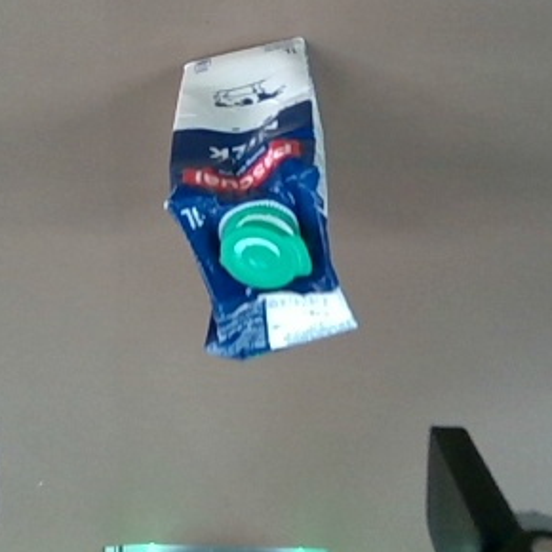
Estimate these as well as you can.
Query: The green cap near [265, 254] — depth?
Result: 27.7 cm
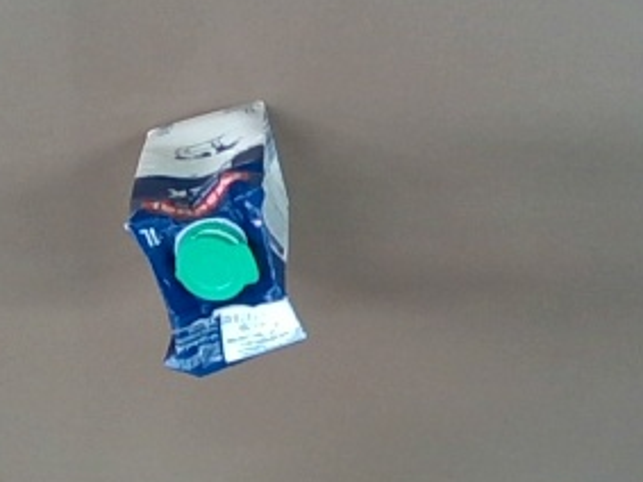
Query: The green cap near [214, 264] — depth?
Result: 36.3 cm
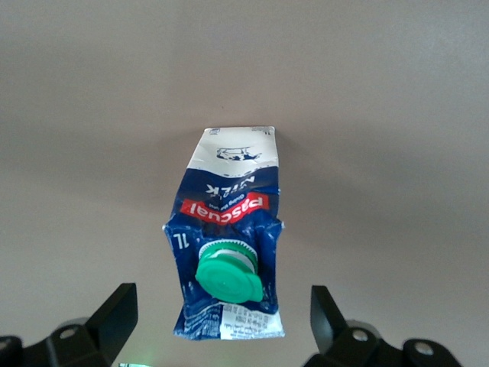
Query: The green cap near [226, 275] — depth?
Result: 14.2 cm
